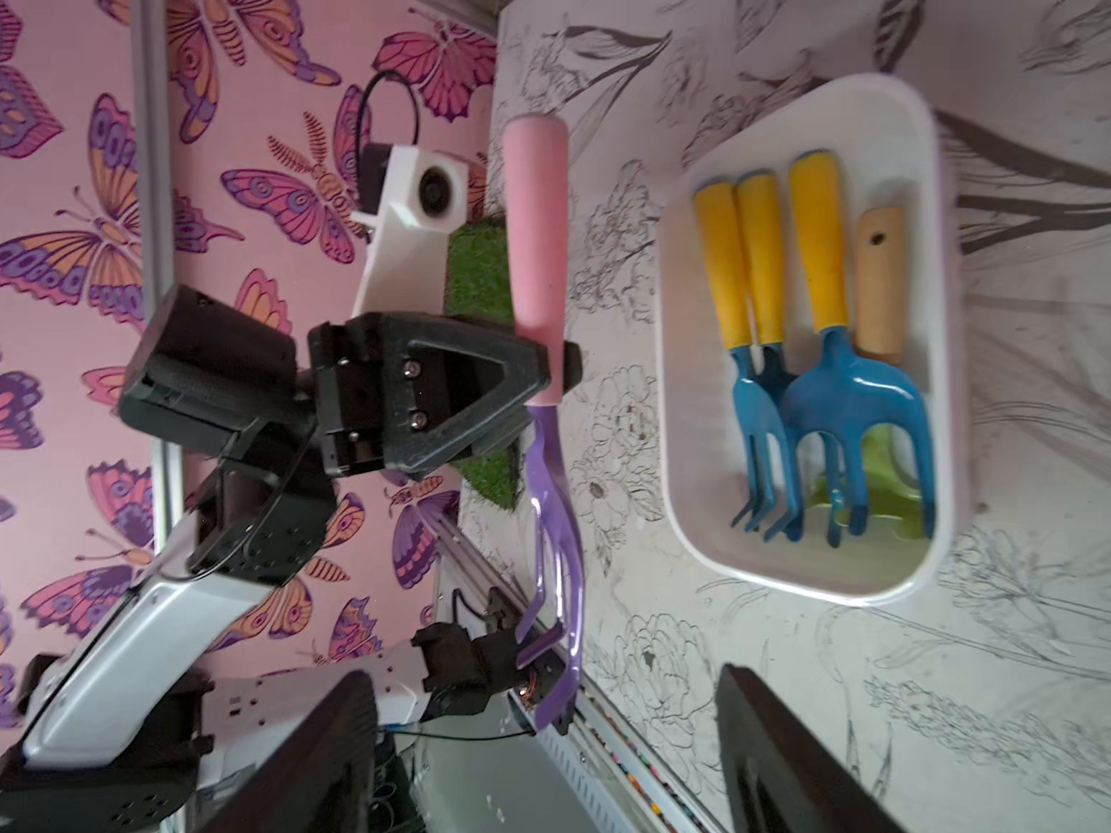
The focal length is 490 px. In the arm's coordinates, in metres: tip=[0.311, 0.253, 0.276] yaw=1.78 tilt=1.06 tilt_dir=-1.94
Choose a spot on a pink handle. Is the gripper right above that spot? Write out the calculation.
Pink handle: pixel (536, 133)
Where the gripper would land: (943, 564)
Error right in the picture ≈ -0.055 m
Error up in the picture ≈ 0.144 m
Picture right, in the arm's axes = (cos(yaw), sin(yaw)) = (cos(1.78), sin(1.78)) = (-0.208, 0.978)
Picture up, in the arm's axes = (-sin(yaw), cos(yaw)) = (-0.978, -0.208)
Move = error right × picture right + error up × picture up = -0.055 × (-0.208, 0.978) + 0.144 × (-0.978, -0.208) = (-0.129, -0.084) m
New position = tip + move = (0.311, 0.253) + (-0.129, -0.084) = (0.182, 0.169) m
Length of the move = √((-0.129)² + (-0.084)²) = 0.154 m
Lined up (within 0.02 m)? 0.154 ≥ 0.02, so no
